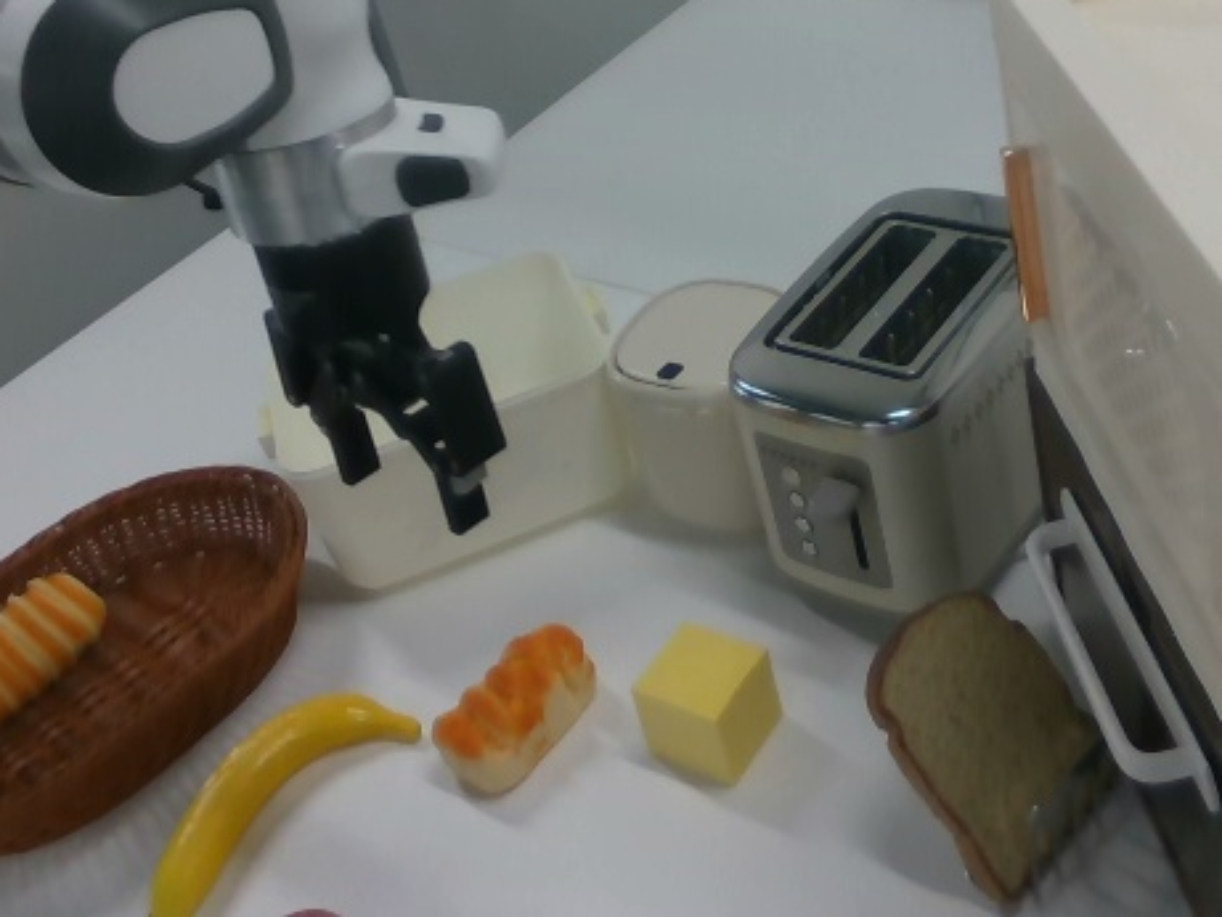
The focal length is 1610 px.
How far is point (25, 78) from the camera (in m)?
0.599
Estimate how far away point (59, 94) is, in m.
0.599
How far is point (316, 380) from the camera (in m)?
0.806
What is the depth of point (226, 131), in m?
0.645
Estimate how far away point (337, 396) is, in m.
0.818
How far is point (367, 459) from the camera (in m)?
0.858
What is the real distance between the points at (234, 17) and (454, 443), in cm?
22.4
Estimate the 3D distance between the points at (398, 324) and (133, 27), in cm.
20.2
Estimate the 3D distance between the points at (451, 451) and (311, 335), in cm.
8.5
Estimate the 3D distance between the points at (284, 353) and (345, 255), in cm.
12.4
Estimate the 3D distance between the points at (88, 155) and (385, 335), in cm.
17.9
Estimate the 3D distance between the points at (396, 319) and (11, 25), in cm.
22.0
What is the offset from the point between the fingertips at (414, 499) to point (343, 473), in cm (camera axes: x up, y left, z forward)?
1.1, 4.1, 2.0
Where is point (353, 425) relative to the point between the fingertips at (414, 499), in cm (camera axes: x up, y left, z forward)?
3.7, 3.5, 1.7
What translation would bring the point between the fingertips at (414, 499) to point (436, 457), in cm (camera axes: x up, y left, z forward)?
2.9, -2.0, -6.4
